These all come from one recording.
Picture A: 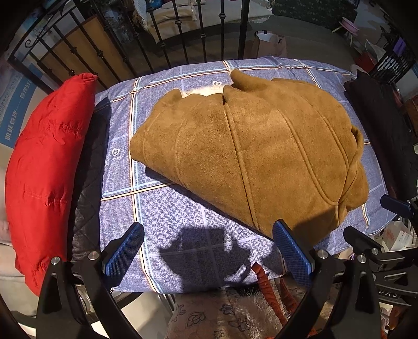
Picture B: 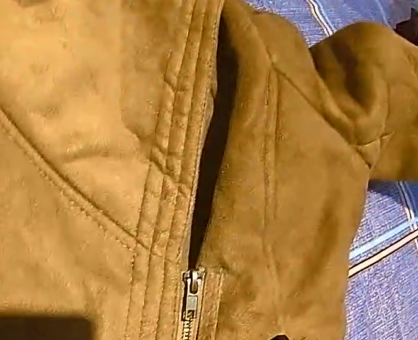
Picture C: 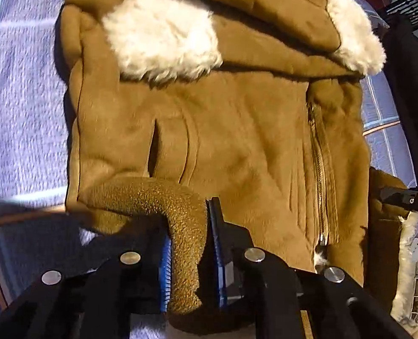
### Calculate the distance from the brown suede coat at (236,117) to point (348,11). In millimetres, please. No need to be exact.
274

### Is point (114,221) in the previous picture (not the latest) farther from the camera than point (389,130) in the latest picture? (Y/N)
N.

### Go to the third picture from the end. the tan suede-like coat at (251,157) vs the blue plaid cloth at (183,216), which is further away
blue plaid cloth

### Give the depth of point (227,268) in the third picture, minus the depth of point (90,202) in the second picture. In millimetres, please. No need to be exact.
-127

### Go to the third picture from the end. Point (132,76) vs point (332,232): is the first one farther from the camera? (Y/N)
Y.

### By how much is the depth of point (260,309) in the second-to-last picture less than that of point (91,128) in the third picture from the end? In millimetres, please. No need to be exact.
117

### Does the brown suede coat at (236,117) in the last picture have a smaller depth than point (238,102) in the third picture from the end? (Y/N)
N.

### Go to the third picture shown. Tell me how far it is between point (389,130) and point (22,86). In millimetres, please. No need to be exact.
639

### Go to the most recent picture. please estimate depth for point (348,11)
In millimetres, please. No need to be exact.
305

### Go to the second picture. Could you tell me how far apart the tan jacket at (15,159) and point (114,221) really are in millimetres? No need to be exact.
67

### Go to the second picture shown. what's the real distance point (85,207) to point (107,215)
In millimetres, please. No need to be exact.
13

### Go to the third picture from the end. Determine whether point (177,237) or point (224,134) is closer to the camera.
point (224,134)

